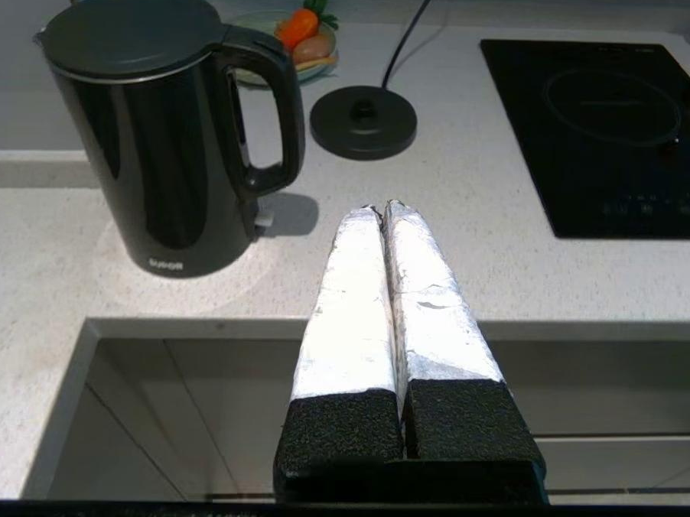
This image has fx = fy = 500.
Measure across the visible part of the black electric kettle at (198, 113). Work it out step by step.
Real size: about 17.8 cm
Edges: (89, 161), (294, 72)
Size in the image = sqrt((294 - 89)^2 + (161 - 72)^2) = 223 px
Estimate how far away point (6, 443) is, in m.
0.39
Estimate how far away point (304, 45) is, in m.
0.72
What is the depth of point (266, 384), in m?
0.62
